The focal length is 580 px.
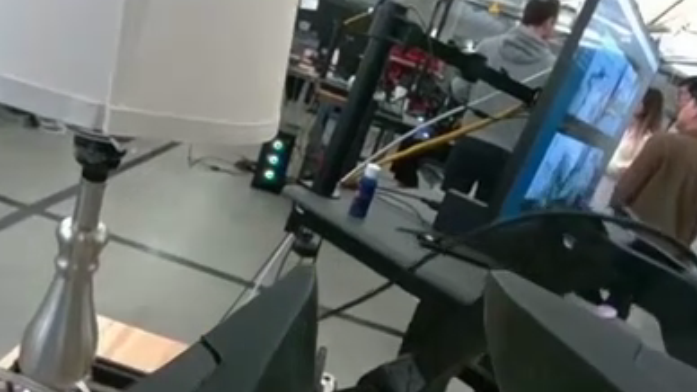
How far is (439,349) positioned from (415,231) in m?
0.567

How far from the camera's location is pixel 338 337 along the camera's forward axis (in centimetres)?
273.7

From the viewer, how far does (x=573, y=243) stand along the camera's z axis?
0.461m

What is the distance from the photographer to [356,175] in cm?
127.7

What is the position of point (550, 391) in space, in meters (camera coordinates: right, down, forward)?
(0.028, 0.027, 0.079)

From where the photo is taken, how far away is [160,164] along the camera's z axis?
13.302 ft

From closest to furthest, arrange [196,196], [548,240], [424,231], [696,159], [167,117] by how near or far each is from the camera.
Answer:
[167,117], [548,240], [424,231], [696,159], [196,196]

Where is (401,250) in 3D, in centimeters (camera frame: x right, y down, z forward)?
(9.2, 9.6, 101.8)

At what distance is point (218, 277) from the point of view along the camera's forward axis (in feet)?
9.289

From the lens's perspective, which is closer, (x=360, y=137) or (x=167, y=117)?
(x=167, y=117)

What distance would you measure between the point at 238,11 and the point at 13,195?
118.22 inches

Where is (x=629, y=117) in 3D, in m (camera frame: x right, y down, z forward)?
(0.631, -0.175, 1.298)

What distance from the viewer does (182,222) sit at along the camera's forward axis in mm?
3299

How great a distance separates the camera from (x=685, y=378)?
0.215ft

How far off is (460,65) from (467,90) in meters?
0.075

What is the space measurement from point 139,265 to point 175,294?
0.863 ft

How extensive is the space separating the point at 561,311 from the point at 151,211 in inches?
133.77

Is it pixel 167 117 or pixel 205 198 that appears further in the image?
pixel 205 198

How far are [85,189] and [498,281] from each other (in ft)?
1.381

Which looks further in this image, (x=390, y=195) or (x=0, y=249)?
(x=0, y=249)

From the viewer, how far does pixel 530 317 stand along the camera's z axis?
0.085 m

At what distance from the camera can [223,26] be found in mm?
355

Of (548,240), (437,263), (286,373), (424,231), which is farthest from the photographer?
(424,231)
